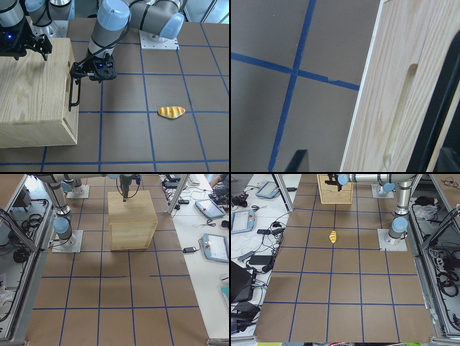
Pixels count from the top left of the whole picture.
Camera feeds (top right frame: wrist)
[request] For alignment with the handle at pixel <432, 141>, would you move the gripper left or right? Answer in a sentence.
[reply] In this image, the handle at pixel <432, 141> sits on the gripper's right.
